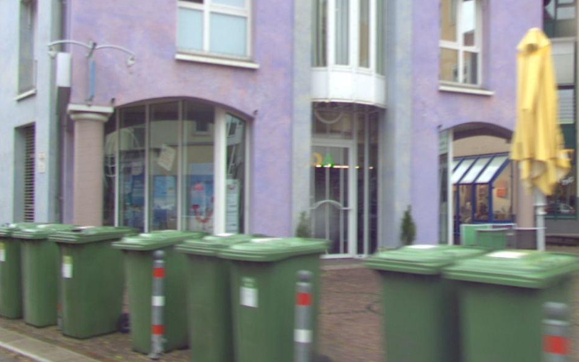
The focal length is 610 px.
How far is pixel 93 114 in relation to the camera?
9809 millimetres

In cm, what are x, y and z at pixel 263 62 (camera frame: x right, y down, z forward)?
(-41, -198, 1071)

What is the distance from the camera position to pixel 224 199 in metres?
10.7

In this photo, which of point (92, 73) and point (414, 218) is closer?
point (92, 73)

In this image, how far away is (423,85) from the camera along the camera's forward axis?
1187cm

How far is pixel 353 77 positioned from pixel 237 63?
2210 millimetres

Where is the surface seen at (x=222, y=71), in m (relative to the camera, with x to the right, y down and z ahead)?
(-1.07, -1.75, 10.43)

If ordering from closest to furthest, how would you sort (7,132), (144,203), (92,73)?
(92,73) < (144,203) < (7,132)

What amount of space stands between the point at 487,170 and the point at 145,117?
12.4 m

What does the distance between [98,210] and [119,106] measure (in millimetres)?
1593

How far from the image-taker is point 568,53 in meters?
19.3

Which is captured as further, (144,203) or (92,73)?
(144,203)

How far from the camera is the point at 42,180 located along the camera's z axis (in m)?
13.6

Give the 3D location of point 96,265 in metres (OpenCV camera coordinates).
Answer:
(-1.85, 0.80, 6.36)

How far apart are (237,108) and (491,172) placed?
43.0ft

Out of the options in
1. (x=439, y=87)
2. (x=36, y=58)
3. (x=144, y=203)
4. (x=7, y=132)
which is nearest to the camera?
(x=439, y=87)

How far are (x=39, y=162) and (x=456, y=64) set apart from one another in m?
8.91

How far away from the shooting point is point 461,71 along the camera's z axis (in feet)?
41.2

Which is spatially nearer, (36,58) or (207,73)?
(207,73)

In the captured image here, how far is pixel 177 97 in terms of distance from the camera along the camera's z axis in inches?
410

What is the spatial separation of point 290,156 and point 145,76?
264cm

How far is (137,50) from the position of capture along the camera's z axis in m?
10.1

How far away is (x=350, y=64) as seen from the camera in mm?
11330
